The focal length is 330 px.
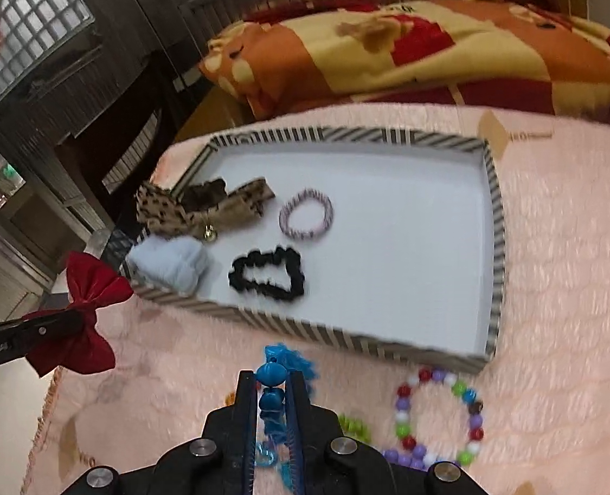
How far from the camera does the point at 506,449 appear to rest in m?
0.157

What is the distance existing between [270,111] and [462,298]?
1.084 feet

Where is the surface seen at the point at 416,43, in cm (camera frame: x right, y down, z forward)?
(14.3, -25.4, 34.1)

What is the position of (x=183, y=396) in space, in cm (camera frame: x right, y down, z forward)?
(-9.5, 11.6, 23.1)

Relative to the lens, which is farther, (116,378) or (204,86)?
(204,86)

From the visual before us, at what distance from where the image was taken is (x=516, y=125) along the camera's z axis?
0.323 metres

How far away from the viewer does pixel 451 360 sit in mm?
180

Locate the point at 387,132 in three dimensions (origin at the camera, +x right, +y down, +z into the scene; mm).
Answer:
(87, -120, 326)

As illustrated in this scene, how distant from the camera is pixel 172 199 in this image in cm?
30.3

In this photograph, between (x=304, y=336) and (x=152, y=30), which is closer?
(x=304, y=336)

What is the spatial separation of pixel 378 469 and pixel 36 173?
1.332 metres

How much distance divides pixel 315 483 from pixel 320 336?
0.527ft

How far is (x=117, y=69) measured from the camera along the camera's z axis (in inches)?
25.22

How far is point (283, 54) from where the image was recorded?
0.362m

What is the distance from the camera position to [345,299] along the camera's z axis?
0.253 m

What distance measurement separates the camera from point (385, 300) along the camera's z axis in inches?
9.62

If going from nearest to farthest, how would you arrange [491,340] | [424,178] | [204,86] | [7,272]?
[491,340], [424,178], [204,86], [7,272]

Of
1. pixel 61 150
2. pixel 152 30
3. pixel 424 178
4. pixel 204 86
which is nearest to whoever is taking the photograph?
pixel 424 178

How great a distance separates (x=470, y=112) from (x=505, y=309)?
24.4cm

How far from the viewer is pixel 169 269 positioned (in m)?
0.265

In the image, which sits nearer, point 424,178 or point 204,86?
point 424,178

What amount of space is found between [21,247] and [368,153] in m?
2.044

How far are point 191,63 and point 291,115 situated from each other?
43.4 centimetres
